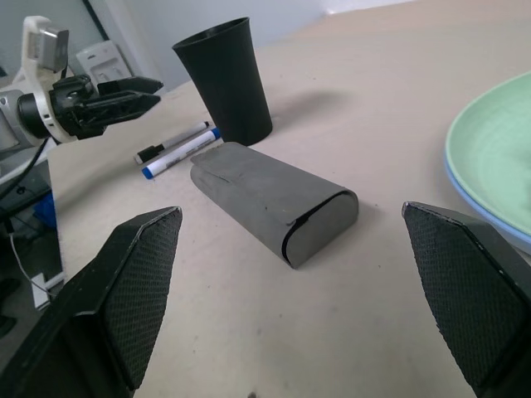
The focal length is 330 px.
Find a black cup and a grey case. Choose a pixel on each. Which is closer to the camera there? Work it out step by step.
Black cup: pixel (218, 58), depth ~ 30.4 cm
Grey case: pixel (295, 211), depth ~ 19.7 cm
Depths: 19.7 < 30.4
Answer: grey case
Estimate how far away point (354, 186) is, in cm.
24.8
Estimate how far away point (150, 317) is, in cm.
7.6
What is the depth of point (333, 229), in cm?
20.0
